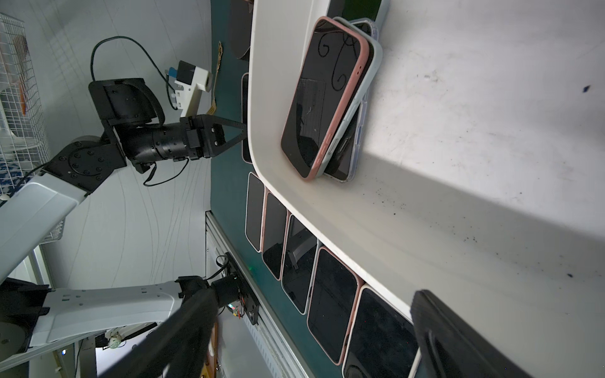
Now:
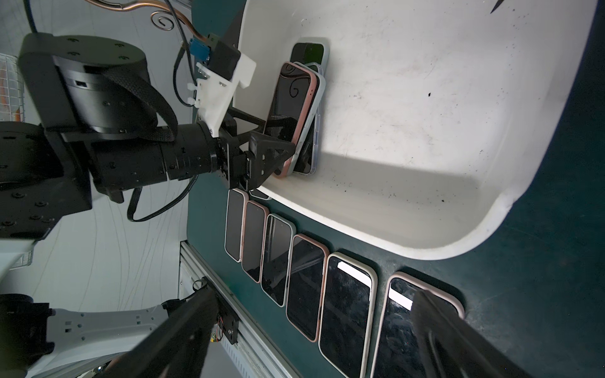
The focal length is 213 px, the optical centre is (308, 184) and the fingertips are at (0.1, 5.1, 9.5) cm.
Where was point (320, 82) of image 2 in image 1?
[375, 52]
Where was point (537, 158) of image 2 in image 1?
out of view
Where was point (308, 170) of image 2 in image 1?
[344, 176]
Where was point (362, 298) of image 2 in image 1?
[404, 352]
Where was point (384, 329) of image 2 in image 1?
out of view
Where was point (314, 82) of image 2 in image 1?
[365, 53]
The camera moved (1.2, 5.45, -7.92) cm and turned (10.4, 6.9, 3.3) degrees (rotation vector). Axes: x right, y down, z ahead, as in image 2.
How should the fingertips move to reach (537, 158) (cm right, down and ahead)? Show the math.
Same point in image 1: out of view, so can't triangulate
Estimated depth ≈ 12.6 cm
Right of the camera = (x − centre x) × depth / focal length = (537 − 308) × 12.6 / 213 = 13.5 cm
Down from the camera = (y − centre y) × depth / focal length = (158 − 184) × 12.6 / 213 = -1.5 cm
Offset = (right, down, depth) − fingertips = (13.5, -1.5, 12.6) − (0.1, 5.1, 9.5) = (13.4, -6.6, 3.1) cm
Would the fingertips close on that exact spot? no
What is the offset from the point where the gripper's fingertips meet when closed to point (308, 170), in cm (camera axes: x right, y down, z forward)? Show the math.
Same point in image 1: (344, 176)
Lens distortion: small
With the camera's turn undone = (344, 176) rotated by (-10.4, -6.9, -3.3) degrees = (319, 213)
Parallax in y = 213 − 170 = 43 px
Pixels from centre = 213 − 184 = 29 px
Depth = (focal length × move down − pixels from centre × move ahead) / parallax = (213 × 5.45 − 29 × (-7.92)) / 43 = (1160.85 − (-229.68)) / 43 = 1390.53 / 43 = 32.3 cm
Right of the camera ≈ 0.1 cm
Down from the camera ≈ -2.0 cm
Offset = (right, down, depth) − fingertips = (0.1, -2.0, 32.3) − (0.1, 5.1, 9.5) = (0.0, -7.1, 22.8) cm
Would the fingertips close on that exact spot? no
